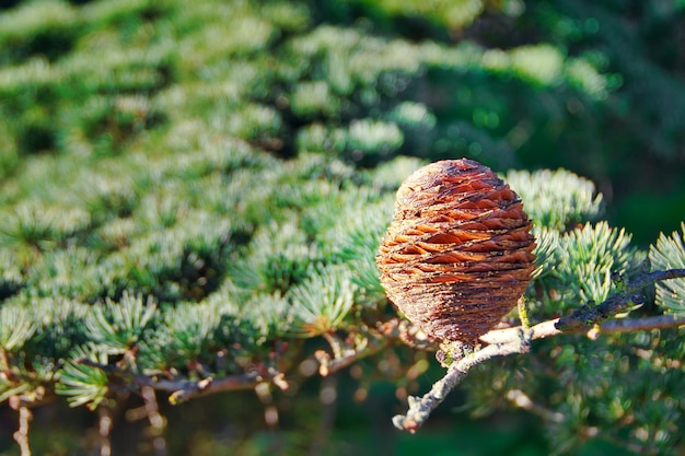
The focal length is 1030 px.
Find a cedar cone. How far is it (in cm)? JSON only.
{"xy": [455, 250], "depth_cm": 43.7}
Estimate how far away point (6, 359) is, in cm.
51.5
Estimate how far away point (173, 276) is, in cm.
57.9
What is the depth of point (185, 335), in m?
0.510
